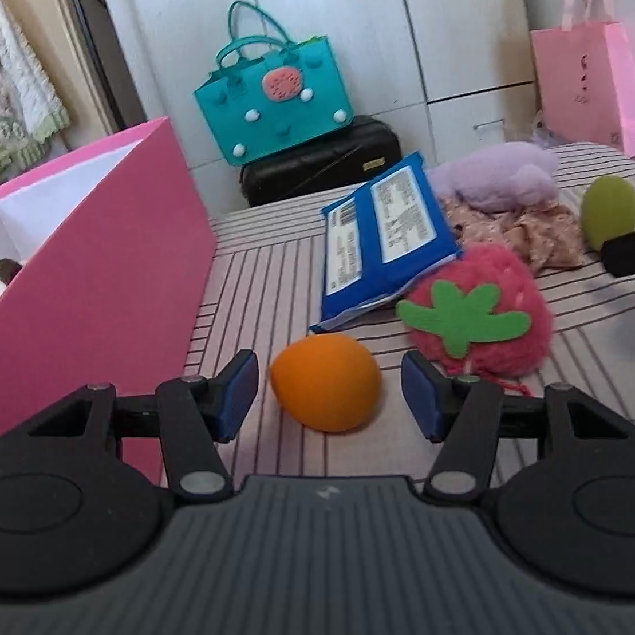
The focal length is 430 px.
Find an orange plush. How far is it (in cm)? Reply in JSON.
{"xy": [324, 378], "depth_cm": 15.9}
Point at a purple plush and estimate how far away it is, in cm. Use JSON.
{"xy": [509, 176], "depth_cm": 22.2}
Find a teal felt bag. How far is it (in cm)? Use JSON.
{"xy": [260, 106], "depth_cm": 83.6}
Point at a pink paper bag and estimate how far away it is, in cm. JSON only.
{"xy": [591, 91], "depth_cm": 69.0}
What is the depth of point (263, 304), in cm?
25.8
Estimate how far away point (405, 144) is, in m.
1.11
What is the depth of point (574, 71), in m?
0.73
